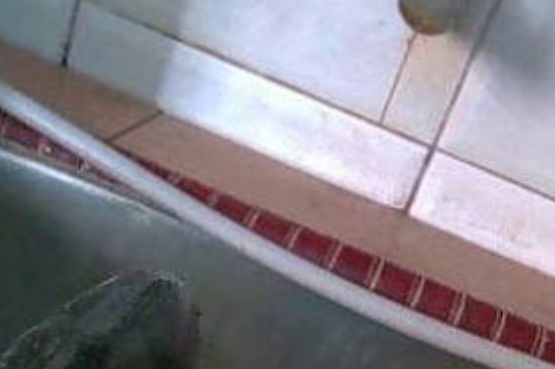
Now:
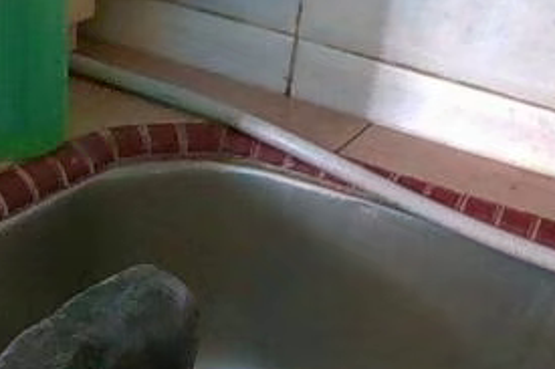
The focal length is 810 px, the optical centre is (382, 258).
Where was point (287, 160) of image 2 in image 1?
[43, 143]
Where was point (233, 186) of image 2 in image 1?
out of view
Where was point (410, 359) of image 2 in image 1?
out of view
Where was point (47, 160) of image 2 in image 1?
out of view
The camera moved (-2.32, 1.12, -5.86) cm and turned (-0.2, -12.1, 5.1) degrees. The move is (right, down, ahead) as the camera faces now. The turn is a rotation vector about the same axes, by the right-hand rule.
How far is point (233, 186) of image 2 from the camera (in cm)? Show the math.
In image 1: out of view, so can't triangulate
Estimated depth: about 41.6 cm
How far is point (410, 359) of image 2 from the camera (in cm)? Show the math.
In image 1: out of view, so can't triangulate
Estimated depth: about 43.2 cm
